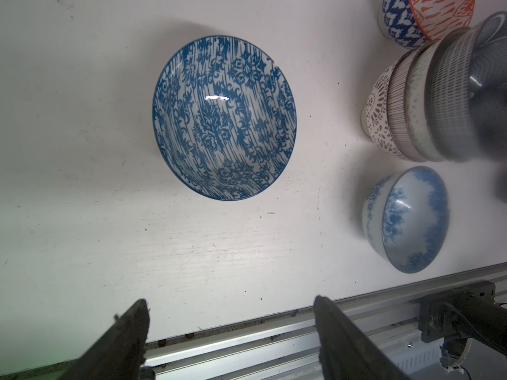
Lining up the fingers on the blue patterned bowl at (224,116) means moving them 0.010 meters left and 0.051 meters up.
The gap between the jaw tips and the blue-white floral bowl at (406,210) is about 0.310 meters.
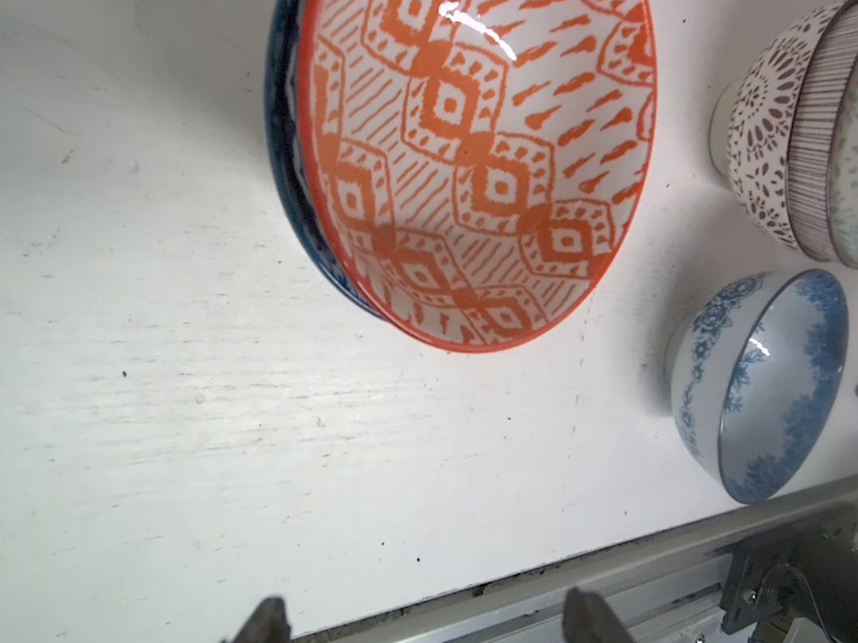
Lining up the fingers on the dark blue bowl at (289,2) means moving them 0.031 meters left and 0.081 meters up.
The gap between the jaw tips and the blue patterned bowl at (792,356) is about 0.325 meters.
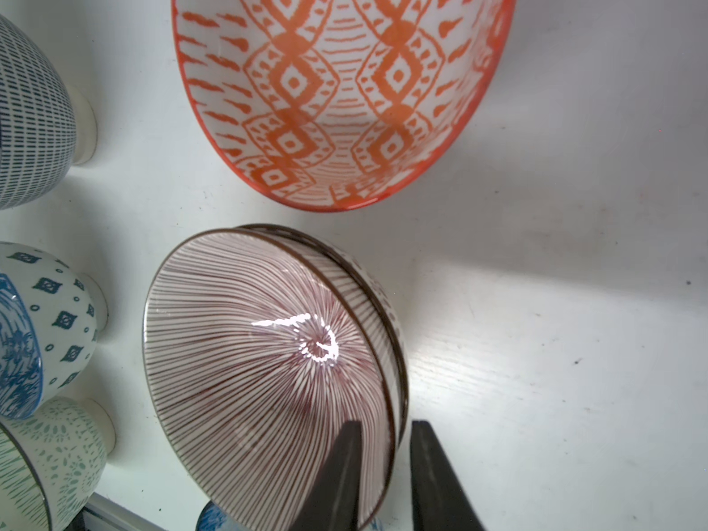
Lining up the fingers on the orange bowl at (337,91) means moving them 0.021 meters left and 0.093 meters up.
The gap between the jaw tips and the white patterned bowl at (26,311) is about 0.222 meters.
